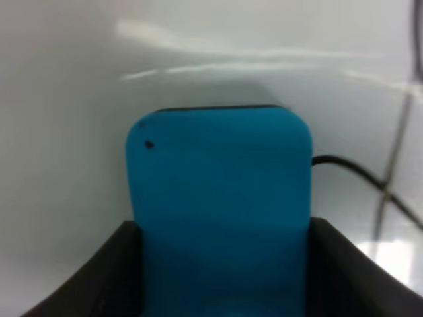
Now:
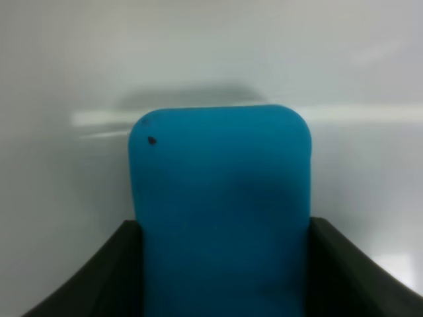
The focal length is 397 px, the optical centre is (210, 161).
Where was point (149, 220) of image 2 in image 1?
moved
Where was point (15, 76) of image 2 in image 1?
out of view
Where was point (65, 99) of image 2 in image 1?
out of view
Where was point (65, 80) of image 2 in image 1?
out of view
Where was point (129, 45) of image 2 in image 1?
out of view
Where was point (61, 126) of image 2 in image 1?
out of view
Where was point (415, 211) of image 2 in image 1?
out of view
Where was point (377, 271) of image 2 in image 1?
on the gripper
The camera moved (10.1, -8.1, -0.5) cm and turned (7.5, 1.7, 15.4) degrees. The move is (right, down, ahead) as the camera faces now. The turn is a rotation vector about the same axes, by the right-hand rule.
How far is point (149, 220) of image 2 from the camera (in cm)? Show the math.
Same point in image 1: it moved, so can't triangulate
Depth ≈ 12.2 cm
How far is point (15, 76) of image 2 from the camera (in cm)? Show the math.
Same point in image 1: out of view, so can't triangulate
Depth ≈ 14.4 cm
